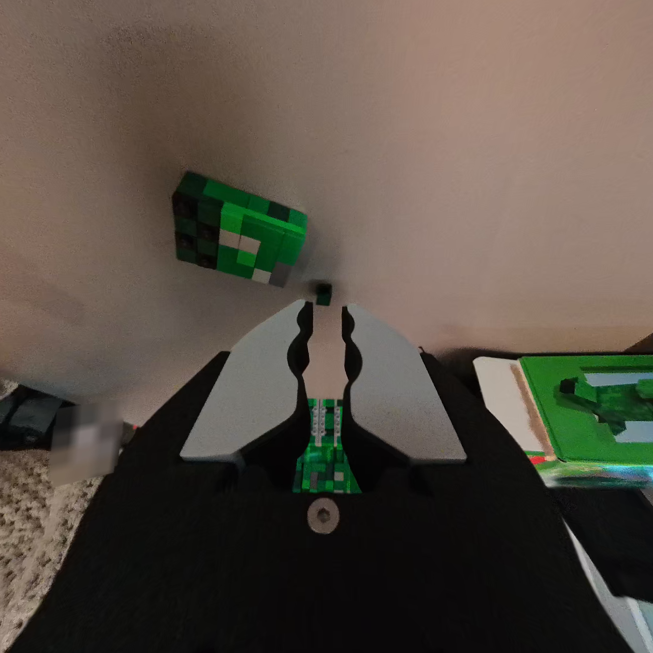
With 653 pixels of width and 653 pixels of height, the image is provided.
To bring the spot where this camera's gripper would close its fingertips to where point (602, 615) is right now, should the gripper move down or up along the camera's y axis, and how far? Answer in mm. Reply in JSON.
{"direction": "down", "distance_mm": 54}

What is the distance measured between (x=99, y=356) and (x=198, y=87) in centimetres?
24.1

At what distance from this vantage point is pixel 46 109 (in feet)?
0.292

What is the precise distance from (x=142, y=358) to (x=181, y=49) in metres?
0.228

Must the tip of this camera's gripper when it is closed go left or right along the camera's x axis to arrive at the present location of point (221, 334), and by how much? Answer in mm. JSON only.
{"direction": "left", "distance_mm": 78}

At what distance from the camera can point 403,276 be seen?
14.9 cm

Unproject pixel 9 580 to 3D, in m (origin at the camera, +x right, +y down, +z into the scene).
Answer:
(-0.276, 0.221, 0.238)

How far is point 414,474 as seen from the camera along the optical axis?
0.062 m

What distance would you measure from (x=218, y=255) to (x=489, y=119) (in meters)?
0.109

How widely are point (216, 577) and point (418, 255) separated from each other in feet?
0.444

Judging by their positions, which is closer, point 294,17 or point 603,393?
point 294,17

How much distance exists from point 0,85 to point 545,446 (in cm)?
29.8

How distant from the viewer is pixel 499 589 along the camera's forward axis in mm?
41

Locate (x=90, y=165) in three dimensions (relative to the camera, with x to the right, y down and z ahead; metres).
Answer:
(-0.089, -0.061, 0.104)

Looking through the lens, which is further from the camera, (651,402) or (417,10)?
(651,402)

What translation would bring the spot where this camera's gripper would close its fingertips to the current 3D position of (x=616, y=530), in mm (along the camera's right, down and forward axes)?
(929, 664, 734)

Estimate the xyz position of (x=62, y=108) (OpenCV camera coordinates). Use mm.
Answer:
(-86, -71, 89)

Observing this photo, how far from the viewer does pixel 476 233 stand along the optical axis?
125 millimetres

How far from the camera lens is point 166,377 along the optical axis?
27.3 cm

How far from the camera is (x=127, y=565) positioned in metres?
0.043

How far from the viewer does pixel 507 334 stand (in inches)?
7.58

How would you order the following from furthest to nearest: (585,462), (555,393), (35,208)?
(555,393) > (585,462) > (35,208)

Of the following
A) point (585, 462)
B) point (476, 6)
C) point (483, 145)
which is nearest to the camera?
point (476, 6)

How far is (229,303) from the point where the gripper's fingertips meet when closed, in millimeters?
68

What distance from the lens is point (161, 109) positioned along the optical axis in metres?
0.089

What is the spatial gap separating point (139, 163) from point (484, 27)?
11.7 centimetres
